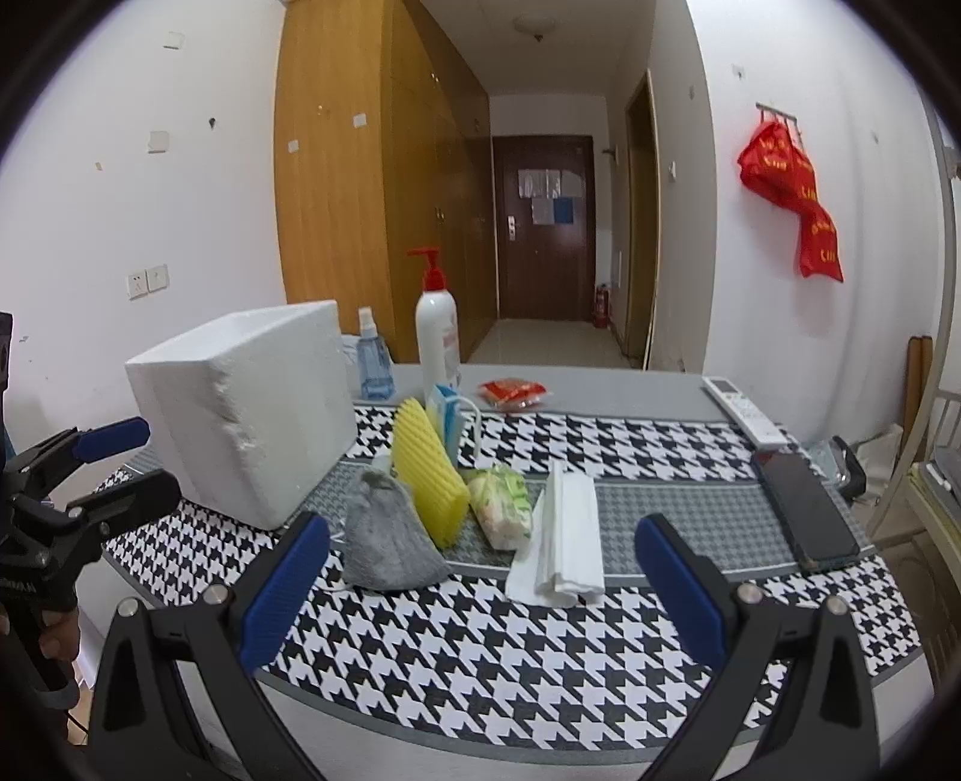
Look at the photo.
Which half of the photo would a careless crop have to discard to lose the remote, left or right?

right

If a lamp at the camera lit two equally pale objects, which would get more light, the remote or the green-white soft packet @ (502, 505)?

the green-white soft packet

To slide the remote horizontally in the image until it touches the green-white soft packet @ (502, 505), which way does the remote move, right or left?

left

